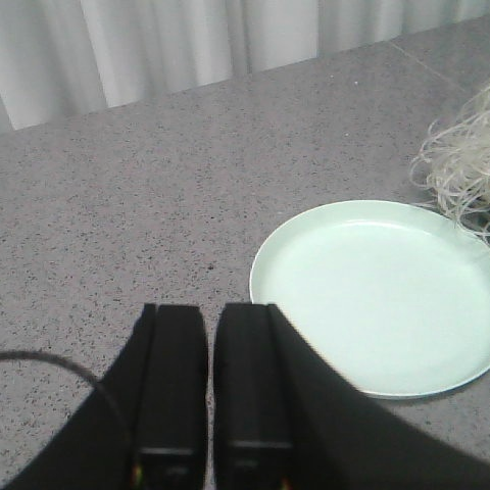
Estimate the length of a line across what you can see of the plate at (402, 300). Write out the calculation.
Physical size ≈ 18.2 cm
Edges: (298, 214), (486, 370)
Apparent size = √((486 − 298)² + (370 − 214)²) = 244 px
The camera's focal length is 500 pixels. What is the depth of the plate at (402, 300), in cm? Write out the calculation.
Depth = focal length × physical size / apparent size = 500 × 18.2 / 244 = 37.3 cm
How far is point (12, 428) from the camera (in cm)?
34.0
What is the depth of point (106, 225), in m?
0.489
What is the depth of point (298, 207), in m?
0.472
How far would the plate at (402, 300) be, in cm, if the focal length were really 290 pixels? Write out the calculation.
Depth = focal length × physical size / apparent size = 290 × 18.2 / 244 = 21.6 cm
